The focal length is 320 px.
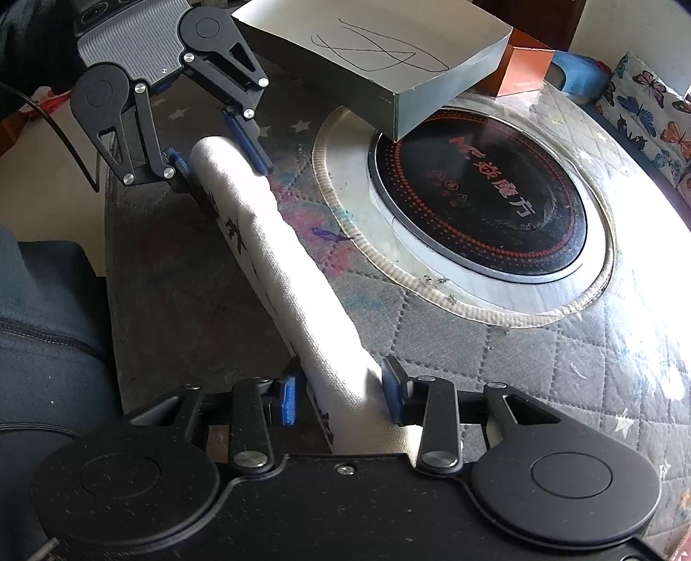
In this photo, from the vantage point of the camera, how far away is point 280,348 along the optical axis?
17.5cm

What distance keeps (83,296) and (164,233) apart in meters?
0.095

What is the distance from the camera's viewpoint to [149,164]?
0.162 metres

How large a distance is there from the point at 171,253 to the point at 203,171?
62 mm

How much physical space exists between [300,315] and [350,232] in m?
0.106

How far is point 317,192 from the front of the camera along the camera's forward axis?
235mm

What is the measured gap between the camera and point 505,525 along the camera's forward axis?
35mm

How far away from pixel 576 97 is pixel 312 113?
4.553 feet

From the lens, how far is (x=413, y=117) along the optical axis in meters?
0.251

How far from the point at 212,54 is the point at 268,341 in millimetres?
202

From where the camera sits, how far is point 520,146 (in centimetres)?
28.5

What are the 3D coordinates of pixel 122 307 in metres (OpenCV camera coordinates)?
(-0.153, 0.015, 0.183)

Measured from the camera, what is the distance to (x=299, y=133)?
0.876ft

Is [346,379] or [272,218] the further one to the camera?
[272,218]

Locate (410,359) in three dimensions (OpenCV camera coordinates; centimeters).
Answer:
(3.6, 4.1, 17.6)

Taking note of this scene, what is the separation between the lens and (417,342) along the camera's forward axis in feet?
0.596

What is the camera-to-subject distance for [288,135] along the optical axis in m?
0.265

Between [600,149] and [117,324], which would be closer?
[117,324]

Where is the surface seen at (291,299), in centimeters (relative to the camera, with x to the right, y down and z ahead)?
(-2.2, 0.5, 13.0)

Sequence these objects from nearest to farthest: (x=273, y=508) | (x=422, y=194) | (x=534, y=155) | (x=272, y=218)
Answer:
(x=273, y=508) < (x=272, y=218) < (x=422, y=194) < (x=534, y=155)

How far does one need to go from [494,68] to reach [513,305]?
27.0cm

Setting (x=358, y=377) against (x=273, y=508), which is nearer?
(x=273, y=508)

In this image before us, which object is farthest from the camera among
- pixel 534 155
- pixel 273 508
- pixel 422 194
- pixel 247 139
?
pixel 534 155
